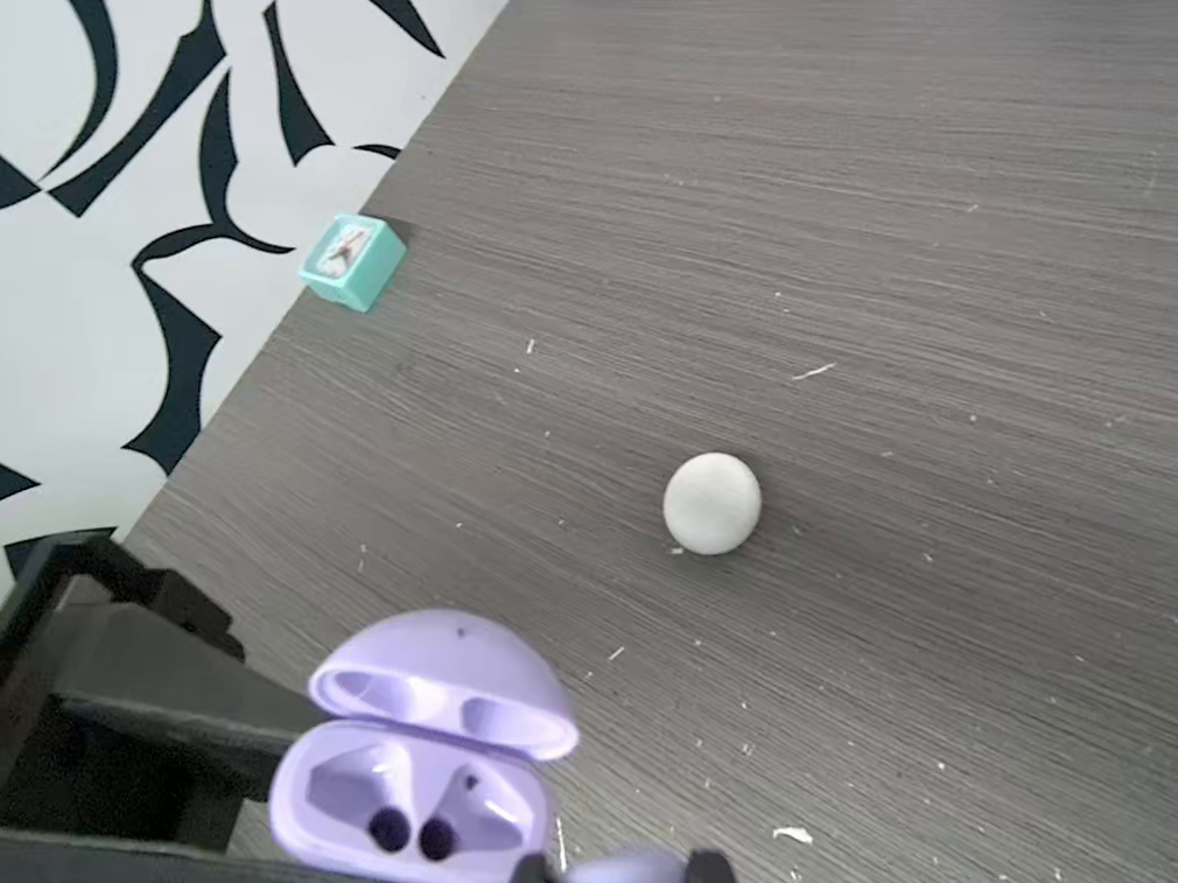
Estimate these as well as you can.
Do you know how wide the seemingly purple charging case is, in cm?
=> Roughly 3.9 cm.
